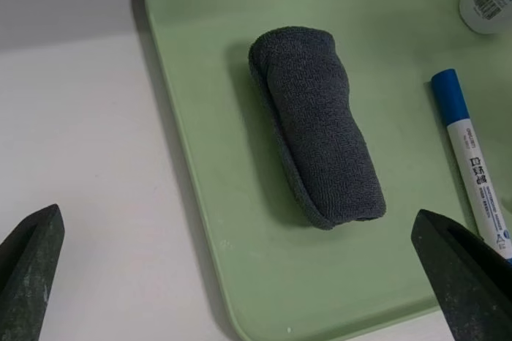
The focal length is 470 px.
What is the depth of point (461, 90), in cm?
34.7
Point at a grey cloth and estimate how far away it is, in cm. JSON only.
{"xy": [299, 75], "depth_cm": 27.7}
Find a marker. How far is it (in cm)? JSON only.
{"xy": [445, 85], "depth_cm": 32.9}
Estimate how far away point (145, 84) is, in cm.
30.3
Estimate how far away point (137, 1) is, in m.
0.313
